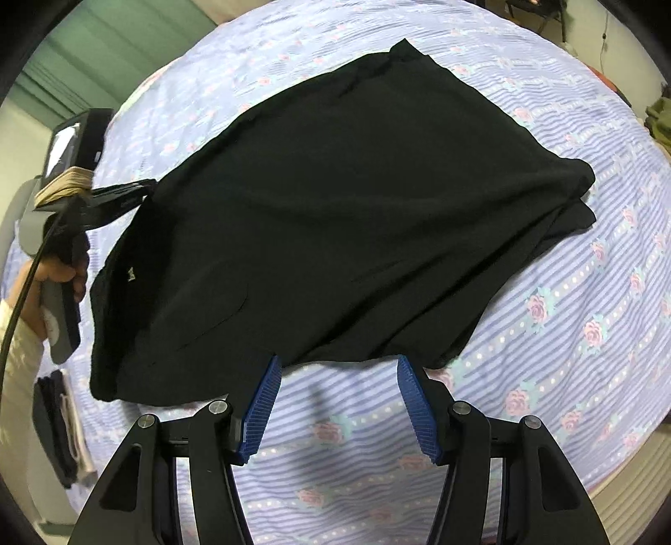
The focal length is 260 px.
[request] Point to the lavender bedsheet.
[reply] 545,268
